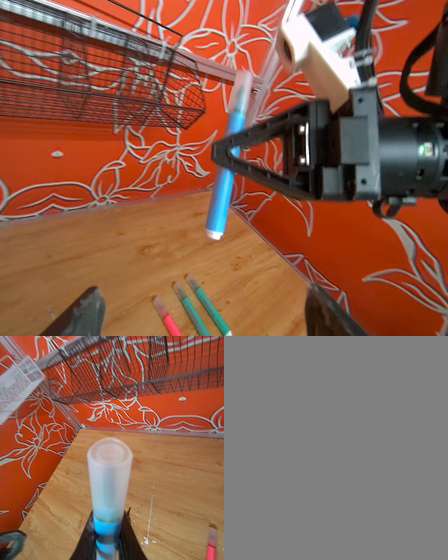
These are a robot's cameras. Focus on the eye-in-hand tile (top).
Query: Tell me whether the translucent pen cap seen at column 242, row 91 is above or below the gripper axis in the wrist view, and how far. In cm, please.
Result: up: 4.8
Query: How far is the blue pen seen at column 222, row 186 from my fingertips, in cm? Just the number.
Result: 10.8
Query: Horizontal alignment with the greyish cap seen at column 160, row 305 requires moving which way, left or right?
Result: left
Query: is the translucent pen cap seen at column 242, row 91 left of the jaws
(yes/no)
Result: no
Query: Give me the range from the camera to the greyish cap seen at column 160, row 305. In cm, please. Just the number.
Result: 44.2
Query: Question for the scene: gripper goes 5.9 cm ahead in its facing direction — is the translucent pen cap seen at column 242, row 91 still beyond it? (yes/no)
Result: yes
